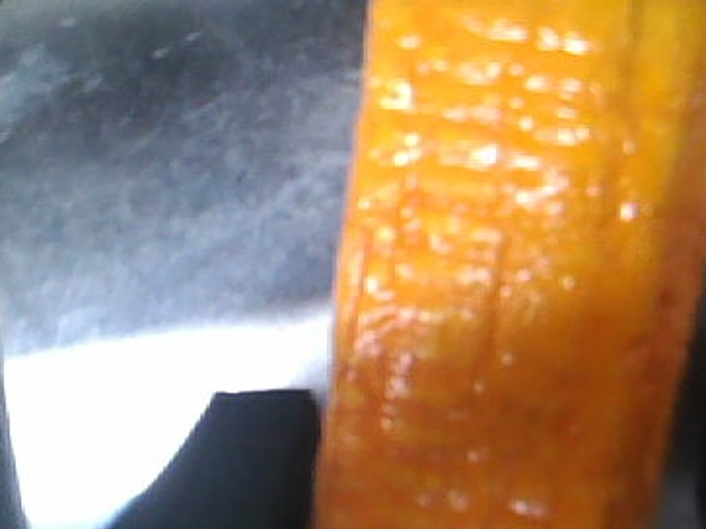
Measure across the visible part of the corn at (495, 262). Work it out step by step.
Real span ≈ 3.6 cm
Edge pixels: (341, 243), (700, 288)
Span in pixels = sqrt((700 - 341)^2 + (288 - 243)^2) = 362 px
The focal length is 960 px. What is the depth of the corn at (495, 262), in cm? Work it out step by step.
Depth = focal length * real span / span in pixels = 960 * 3.6 / 362 = 9.5 cm
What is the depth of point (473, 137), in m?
0.091
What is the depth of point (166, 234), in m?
0.143
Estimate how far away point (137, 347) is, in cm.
14.4
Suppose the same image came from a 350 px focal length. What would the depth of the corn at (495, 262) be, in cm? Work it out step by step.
Depth = focal length * real span / span in pixels = 350 * 3.6 / 362 = 3.5 cm
